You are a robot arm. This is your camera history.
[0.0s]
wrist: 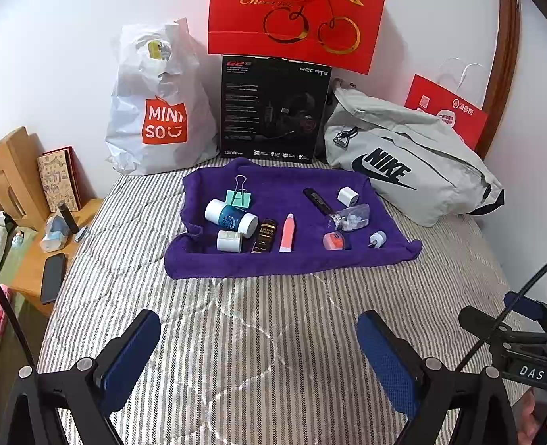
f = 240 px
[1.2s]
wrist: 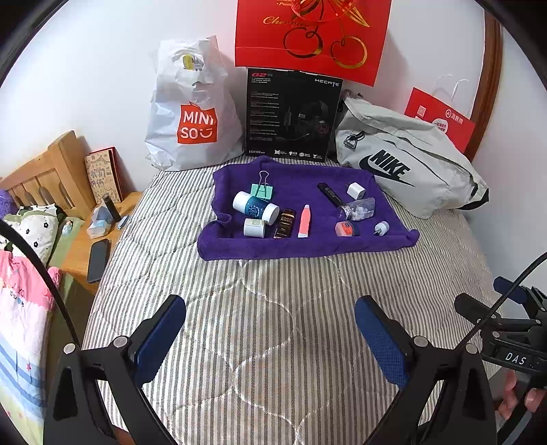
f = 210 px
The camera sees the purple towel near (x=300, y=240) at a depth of 30.4 cm.
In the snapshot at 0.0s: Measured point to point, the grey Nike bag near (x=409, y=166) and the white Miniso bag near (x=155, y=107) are 47.8 cm apart.
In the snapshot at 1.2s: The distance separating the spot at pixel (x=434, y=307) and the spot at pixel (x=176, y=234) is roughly 47.7 cm.
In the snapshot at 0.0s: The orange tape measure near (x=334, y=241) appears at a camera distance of 35.4 cm.
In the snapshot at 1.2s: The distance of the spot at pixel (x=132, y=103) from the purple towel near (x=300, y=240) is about 63.9 cm.
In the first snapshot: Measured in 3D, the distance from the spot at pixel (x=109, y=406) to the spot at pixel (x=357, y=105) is 51.8 cm.
